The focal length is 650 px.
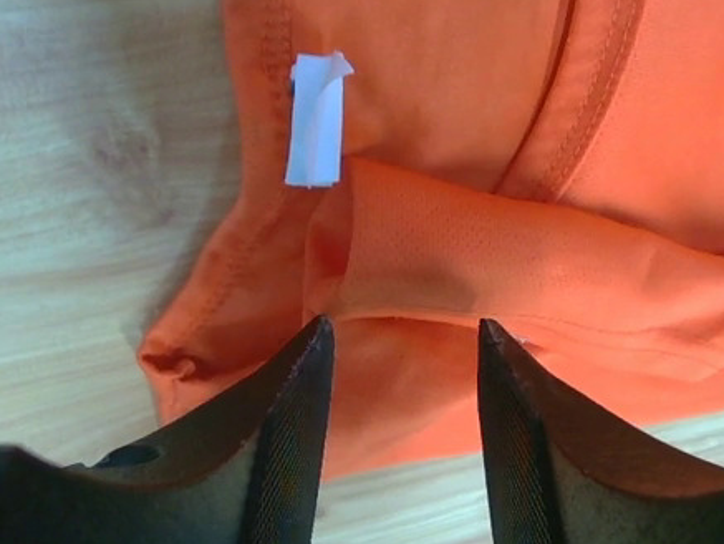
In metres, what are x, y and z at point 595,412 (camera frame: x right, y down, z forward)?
(0.035, 0.021, 0.094)

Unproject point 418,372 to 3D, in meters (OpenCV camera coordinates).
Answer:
(0.016, 0.028, 0.184)

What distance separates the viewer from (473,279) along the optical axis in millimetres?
152

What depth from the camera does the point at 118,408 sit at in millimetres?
190

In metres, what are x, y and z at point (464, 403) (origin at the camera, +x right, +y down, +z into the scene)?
(0.033, 0.042, 0.206)

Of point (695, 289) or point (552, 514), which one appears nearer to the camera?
point (552, 514)

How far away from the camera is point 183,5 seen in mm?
120

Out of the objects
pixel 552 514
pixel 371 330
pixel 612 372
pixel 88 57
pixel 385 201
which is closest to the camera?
pixel 552 514

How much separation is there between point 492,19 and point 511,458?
8.9 cm

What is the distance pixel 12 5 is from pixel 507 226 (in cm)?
10.7

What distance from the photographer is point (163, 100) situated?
0.131 m

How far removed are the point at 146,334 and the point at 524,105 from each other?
10.9cm

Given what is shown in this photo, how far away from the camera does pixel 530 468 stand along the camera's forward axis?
0.087m

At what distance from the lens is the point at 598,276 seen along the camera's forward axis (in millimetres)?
161

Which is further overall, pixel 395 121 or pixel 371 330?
pixel 371 330

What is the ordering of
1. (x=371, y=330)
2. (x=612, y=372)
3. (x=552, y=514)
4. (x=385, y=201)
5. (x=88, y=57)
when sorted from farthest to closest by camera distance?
1. (x=612, y=372)
2. (x=371, y=330)
3. (x=385, y=201)
4. (x=88, y=57)
5. (x=552, y=514)

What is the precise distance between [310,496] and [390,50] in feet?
0.291

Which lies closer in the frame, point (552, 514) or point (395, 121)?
point (552, 514)

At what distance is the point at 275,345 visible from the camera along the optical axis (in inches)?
7.20

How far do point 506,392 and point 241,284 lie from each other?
8.0 cm

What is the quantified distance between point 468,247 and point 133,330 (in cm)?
8.9

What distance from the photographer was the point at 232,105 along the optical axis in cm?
13.5

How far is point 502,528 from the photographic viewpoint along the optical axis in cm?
10.9
